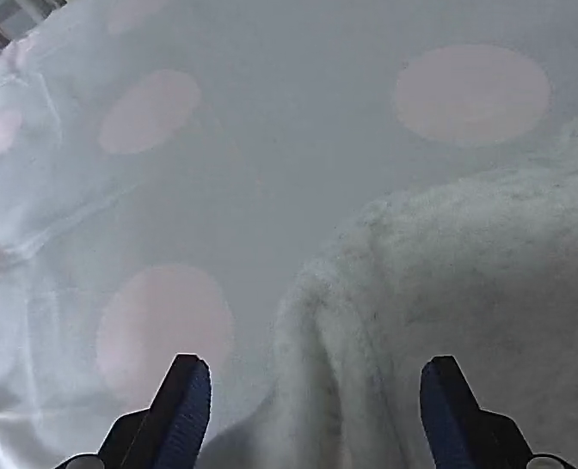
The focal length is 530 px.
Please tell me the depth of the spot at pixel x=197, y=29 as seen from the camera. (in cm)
34.2 cm.
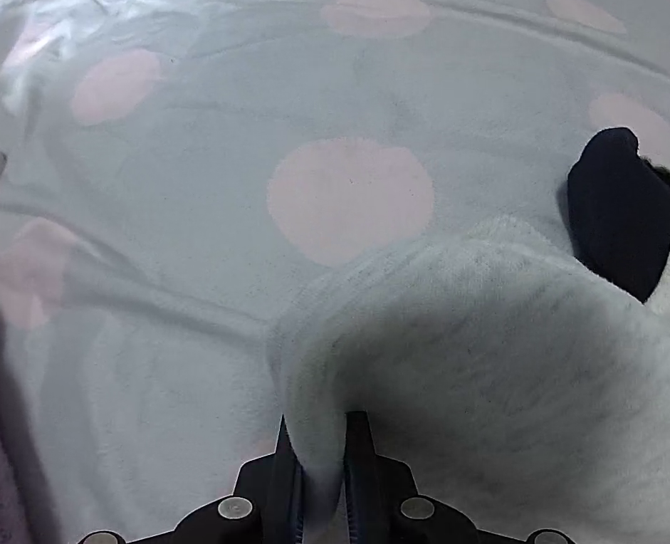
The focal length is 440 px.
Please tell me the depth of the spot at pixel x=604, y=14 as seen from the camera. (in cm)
24.3 cm.
